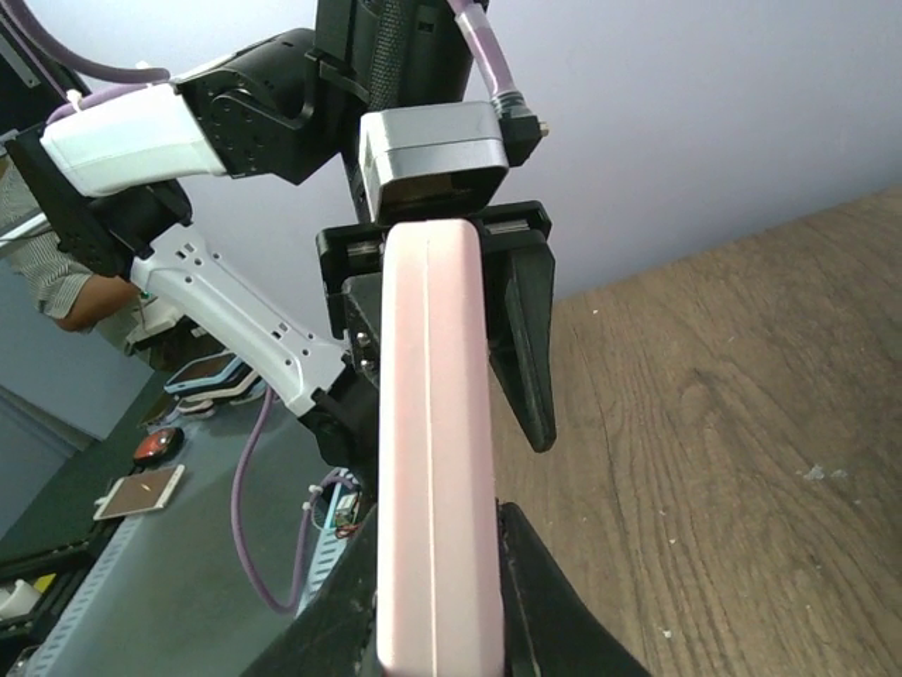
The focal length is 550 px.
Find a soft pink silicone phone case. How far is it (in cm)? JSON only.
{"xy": [440, 614], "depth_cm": 5.3}
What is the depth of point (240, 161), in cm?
30.7
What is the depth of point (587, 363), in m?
0.614
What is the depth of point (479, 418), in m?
0.062
